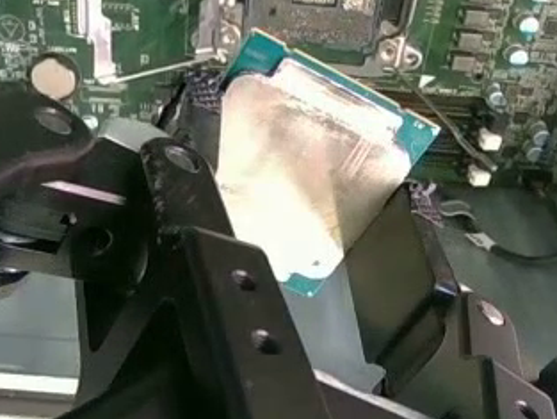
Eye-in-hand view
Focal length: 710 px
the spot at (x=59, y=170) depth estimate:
10 cm
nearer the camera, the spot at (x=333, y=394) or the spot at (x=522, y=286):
The spot at (x=333, y=394)
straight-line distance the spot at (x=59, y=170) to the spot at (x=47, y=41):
23 cm
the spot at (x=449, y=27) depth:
31 cm
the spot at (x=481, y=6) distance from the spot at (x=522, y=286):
12 cm
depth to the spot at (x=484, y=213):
34 cm
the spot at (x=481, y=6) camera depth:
30 cm
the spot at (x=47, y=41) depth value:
31 cm
